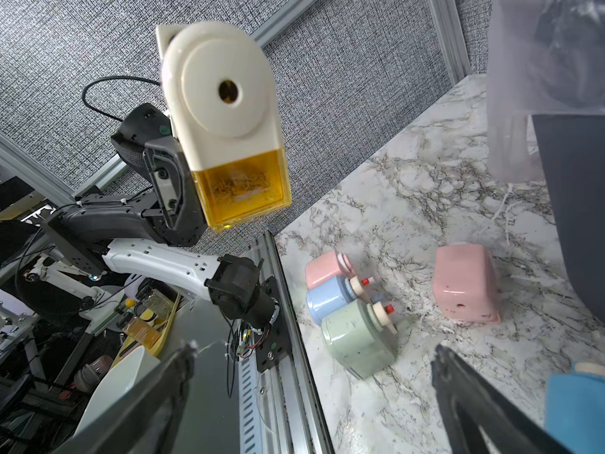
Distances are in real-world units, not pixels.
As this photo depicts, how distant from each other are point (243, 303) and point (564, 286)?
0.434 m

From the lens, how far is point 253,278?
46.3 centimetres

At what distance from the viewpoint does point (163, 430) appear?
0.084 metres

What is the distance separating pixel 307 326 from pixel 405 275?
189 mm

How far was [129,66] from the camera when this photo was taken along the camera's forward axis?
577 mm

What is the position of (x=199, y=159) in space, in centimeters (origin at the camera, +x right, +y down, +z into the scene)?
(-4.6, -2.8, 11.4)

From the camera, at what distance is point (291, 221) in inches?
32.64

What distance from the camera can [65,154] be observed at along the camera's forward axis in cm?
61.5

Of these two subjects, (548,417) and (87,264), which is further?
(87,264)

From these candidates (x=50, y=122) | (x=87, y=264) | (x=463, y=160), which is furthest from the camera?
(x=50, y=122)

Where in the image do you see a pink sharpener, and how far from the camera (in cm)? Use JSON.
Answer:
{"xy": [465, 288], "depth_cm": 25.9}

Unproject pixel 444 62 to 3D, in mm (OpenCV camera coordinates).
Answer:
(429, -460, 732)

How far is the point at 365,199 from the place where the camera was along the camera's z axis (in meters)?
0.603

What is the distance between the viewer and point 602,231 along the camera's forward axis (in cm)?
16.1

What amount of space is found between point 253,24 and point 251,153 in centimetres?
64.3

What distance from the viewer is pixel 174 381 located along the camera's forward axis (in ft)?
0.287

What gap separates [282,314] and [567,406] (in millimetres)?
408

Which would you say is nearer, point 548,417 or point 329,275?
point 548,417

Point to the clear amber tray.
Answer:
(247, 192)
